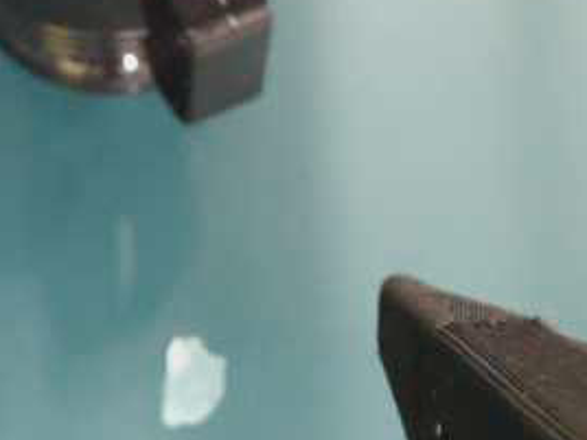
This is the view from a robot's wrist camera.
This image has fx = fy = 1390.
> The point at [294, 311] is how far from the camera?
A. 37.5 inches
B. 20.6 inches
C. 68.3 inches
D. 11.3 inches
D
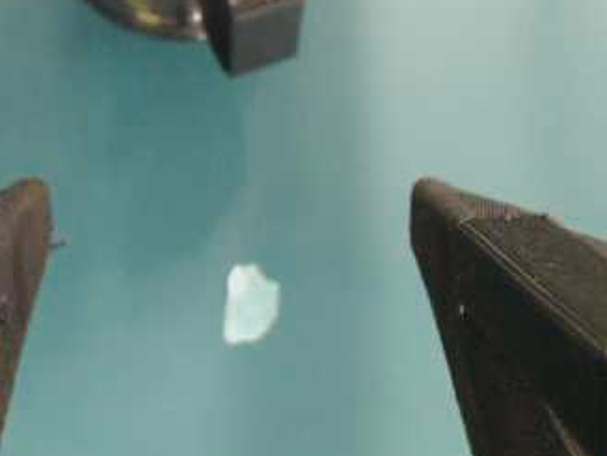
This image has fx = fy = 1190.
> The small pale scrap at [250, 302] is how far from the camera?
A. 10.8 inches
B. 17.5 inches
A
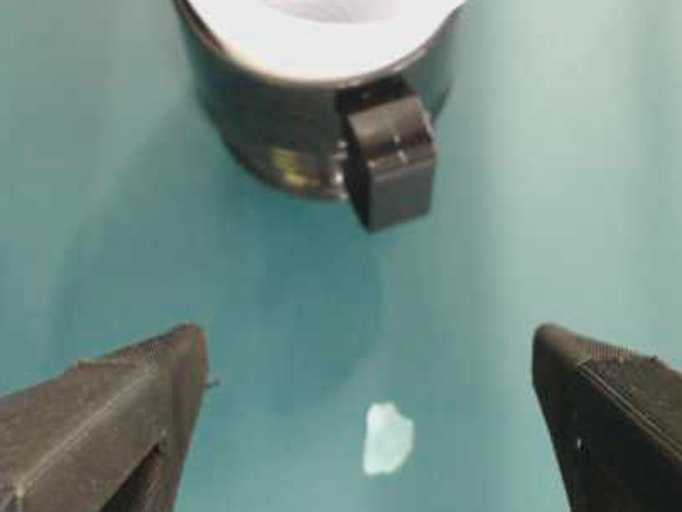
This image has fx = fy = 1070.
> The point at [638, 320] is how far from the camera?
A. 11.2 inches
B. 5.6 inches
A
